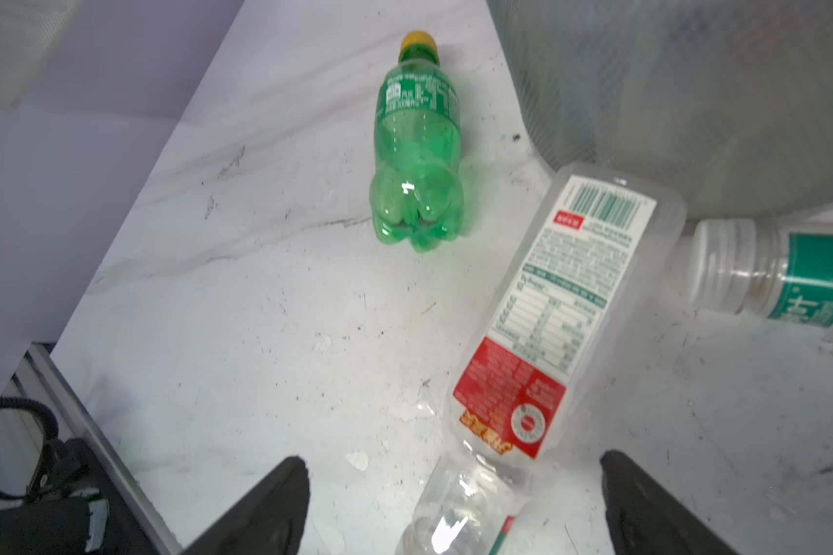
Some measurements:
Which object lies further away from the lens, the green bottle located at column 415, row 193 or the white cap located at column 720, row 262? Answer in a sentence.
The green bottle is further away.

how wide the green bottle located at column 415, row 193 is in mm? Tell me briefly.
About 56 mm, judging by the image.

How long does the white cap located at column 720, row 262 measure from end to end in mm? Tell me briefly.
38 mm.

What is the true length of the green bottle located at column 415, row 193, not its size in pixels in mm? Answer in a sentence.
I make the green bottle located at column 415, row 193 about 159 mm.

